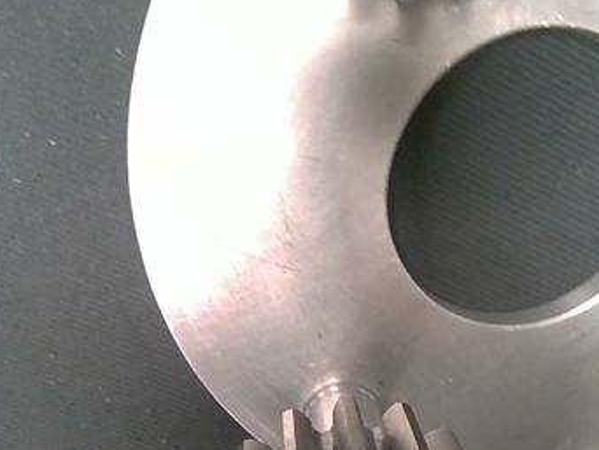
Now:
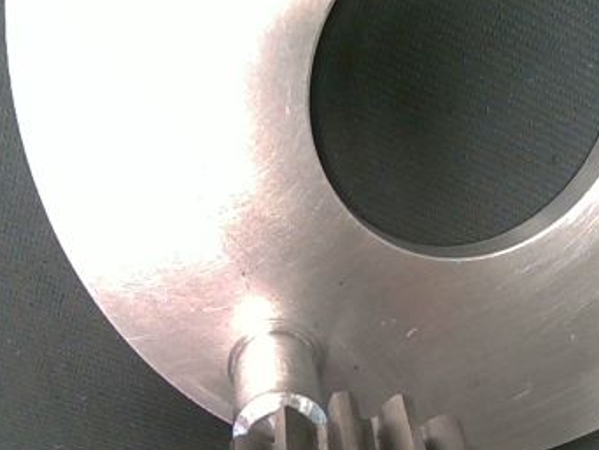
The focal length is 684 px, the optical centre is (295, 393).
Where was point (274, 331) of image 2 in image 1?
[343, 388]
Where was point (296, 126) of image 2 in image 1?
[374, 212]
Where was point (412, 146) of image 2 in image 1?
[472, 226]
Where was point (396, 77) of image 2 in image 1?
[461, 168]
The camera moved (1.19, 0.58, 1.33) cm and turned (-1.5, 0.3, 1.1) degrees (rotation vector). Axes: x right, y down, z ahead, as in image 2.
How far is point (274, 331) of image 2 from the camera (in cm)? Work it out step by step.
In image 1: (343, 388)
Lens distortion: small
Without the rotation = (343, 388) rotated by (1.5, -0.3, -1.1) degrees = (339, 369)
Shift in x = 339 - 274 = 65 px
Pixels from centre = 339 - 295 = 44 px
Depth = (focal length · move right - pixels from centre · move ahead) / shift = (684 · 1.19 - 44 · 1.33) / 65 = (813.96 - 58.52) / 65 = 755.44 / 65 = 11.6 cm
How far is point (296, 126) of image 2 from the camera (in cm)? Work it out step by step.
In image 1: (374, 212)
Lens distortion: small
Without the rotation = (374, 212) rotated by (1.5, -0.3, -1.1) degrees = (367, 191)
Shift in x = 367 - 296 = 71 px
Pixels from centre = 367 - 295 = 72 px
Depth = (focal length · move right - pixels from centre · move ahead) / shift = (684 · 1.19 - 72 · 1.33) / 71 = (813.96 - 95.76) / 71 = 718.2 / 71 = 10.1 cm
